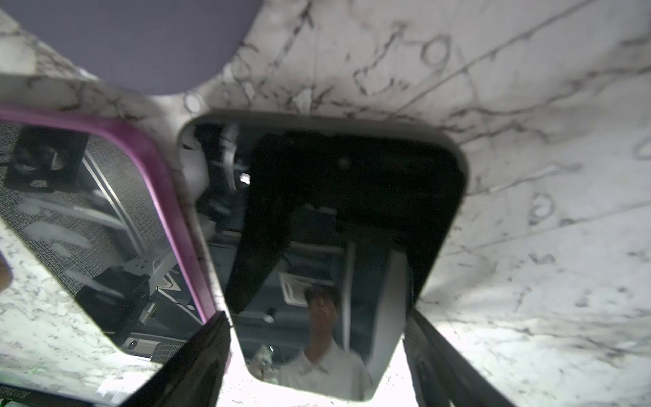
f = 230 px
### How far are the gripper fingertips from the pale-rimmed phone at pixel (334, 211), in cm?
5.7 centimeters in a straight line.

